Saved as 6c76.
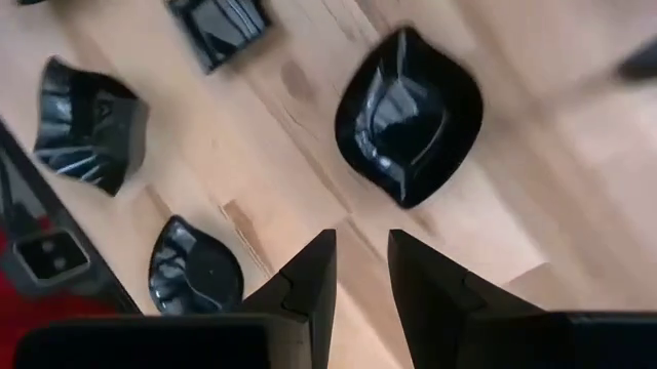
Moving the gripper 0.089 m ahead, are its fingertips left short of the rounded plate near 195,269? Yes
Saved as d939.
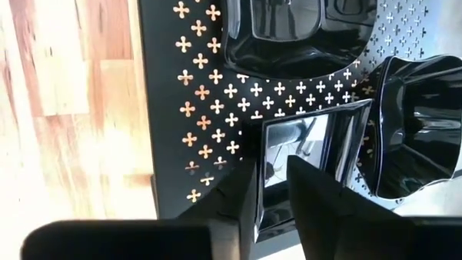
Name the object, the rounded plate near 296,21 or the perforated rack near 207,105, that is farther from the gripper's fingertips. The rounded plate
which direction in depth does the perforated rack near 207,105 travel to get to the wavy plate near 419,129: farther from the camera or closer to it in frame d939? Farther
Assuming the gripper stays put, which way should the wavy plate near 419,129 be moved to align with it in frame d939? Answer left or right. Left
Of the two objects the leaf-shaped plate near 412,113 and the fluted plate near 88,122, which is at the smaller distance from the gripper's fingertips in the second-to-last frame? The leaf-shaped plate
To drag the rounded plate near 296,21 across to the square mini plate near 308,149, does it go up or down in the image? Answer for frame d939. Down
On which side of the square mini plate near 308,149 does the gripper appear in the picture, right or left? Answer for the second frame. Left
